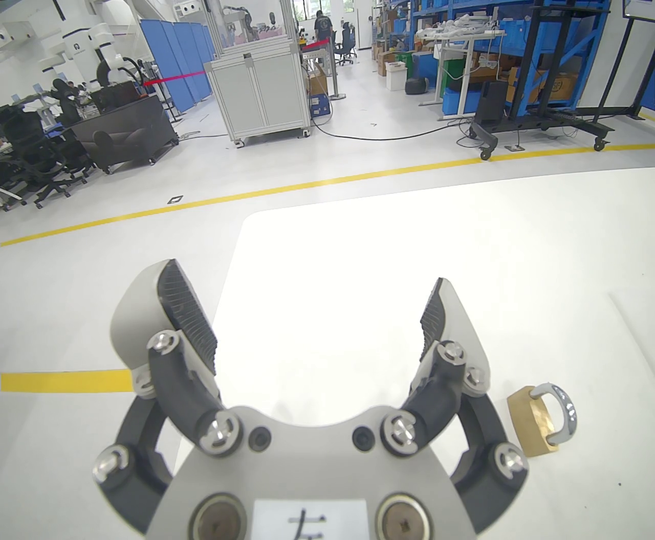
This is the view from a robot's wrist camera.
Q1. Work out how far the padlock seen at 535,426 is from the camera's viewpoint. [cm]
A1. 17.8 cm

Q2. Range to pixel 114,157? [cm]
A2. 310.3 cm

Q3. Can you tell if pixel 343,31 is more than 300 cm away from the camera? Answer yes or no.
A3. Yes

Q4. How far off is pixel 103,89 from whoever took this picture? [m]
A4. 2.785 m

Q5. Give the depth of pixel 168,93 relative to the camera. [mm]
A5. 5483 mm

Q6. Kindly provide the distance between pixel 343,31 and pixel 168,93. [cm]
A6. 440.8 cm

